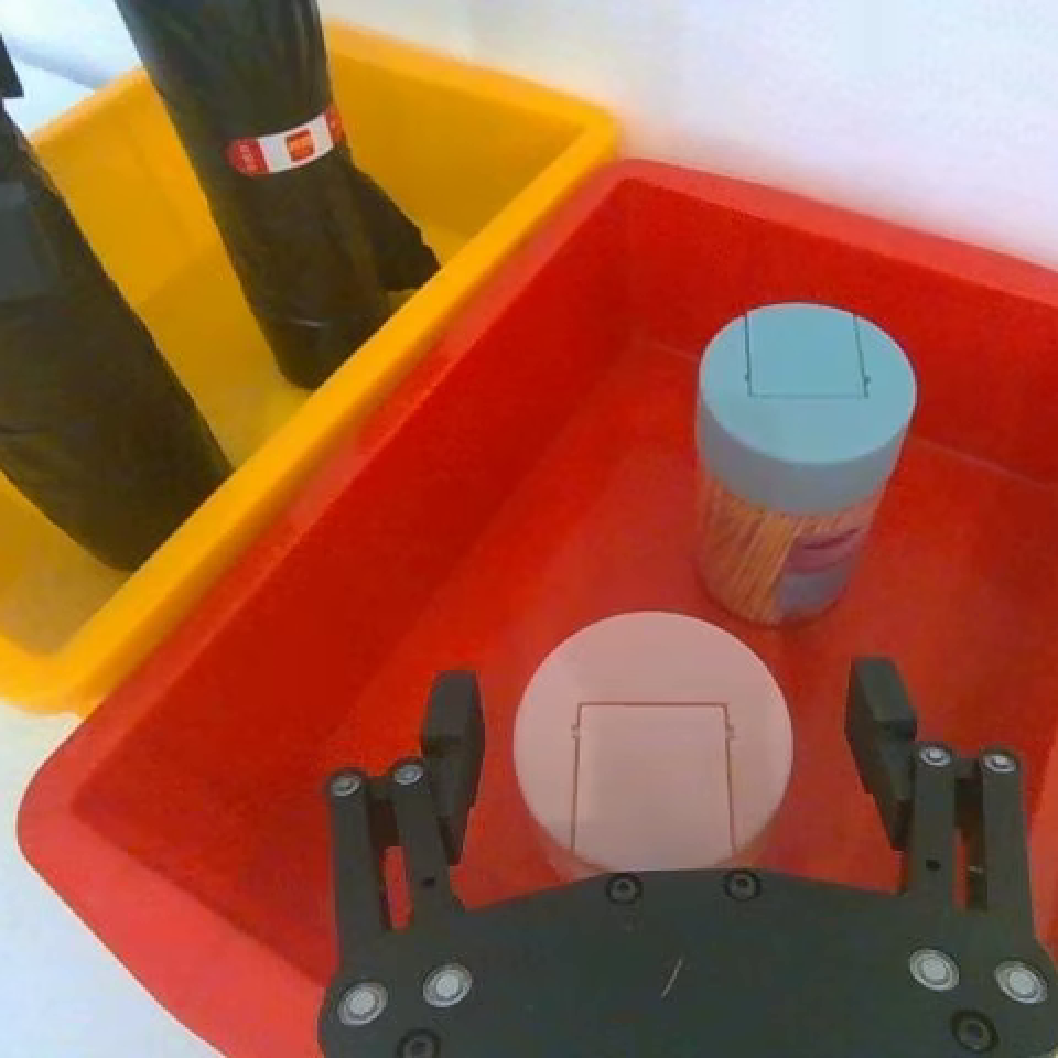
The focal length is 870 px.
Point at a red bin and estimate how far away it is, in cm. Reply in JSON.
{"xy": [1023, 422], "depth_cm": 26.1}
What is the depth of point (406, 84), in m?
0.305
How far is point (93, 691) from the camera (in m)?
0.178
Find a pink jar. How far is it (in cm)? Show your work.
Pixel: (649, 772)
Opposite edges: (514, 740), (792, 740)
Apparent span = 792 - 514 = 278 px
Real span ≈ 5.0 cm
Depth = focal length · real span / apparent span = 870 · 5.0 / 278 = 15.6 cm
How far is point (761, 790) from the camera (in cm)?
15.2
